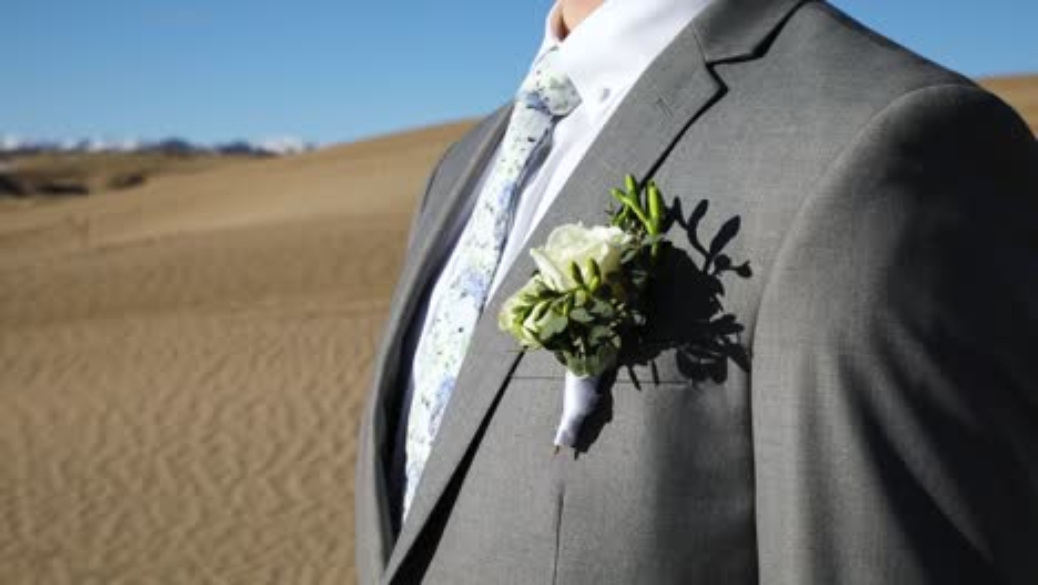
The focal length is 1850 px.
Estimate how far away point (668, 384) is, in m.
0.839
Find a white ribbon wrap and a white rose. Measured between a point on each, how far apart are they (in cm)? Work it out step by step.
White ribbon wrap: at (575, 408), depth: about 85.7 cm
White rose: at (579, 253), depth: about 84.7 cm
Offset in the image plane: about 7.2 cm
Depth offset = 85.7 - 84.7 = 1.0 cm
Total distance = sqrt(offset in the image plane^2 + depth offset^2) = sqrt(7.2^2 + 1.0^2) = 7.3 cm
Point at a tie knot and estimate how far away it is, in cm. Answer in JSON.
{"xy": [548, 87], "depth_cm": 99.4}
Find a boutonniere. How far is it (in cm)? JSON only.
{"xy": [591, 295], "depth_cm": 85.5}
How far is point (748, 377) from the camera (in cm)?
82.5
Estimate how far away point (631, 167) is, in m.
0.885
